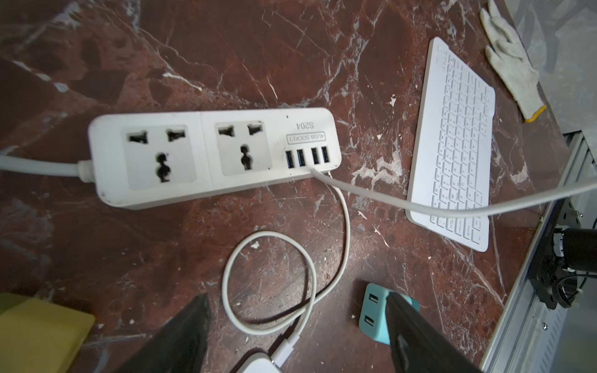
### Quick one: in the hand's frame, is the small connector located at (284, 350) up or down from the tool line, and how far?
9.0 centimeters down

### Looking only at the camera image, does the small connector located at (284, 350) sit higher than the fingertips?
nope

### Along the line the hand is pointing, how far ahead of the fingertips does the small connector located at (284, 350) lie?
2.7 centimeters

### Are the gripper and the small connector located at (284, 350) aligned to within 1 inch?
nope

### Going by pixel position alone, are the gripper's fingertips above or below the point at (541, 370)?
above

